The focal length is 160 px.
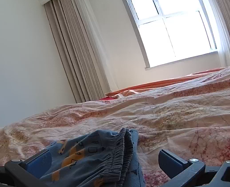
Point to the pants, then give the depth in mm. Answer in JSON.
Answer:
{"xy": [94, 161], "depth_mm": 208}

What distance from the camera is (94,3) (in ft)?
8.42

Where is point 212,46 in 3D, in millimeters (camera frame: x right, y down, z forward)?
(1935, -978, 2800)

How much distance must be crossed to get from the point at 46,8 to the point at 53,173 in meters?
3.17

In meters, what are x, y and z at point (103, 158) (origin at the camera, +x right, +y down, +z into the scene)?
(-0.015, 0.089, 0.217)

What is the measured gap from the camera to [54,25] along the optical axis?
2.67 metres

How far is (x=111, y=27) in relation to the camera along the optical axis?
8.550 feet

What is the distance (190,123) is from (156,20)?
3.18m

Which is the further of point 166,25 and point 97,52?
point 166,25

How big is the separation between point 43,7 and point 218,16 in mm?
2970

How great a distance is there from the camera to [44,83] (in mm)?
2220

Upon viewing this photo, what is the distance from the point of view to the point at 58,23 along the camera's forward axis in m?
2.64

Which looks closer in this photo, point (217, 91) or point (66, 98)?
point (217, 91)

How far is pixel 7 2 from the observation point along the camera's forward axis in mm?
1724

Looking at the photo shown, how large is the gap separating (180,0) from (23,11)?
9.497ft

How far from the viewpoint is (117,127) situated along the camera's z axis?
41.2 cm

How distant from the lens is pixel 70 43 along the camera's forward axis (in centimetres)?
268.6
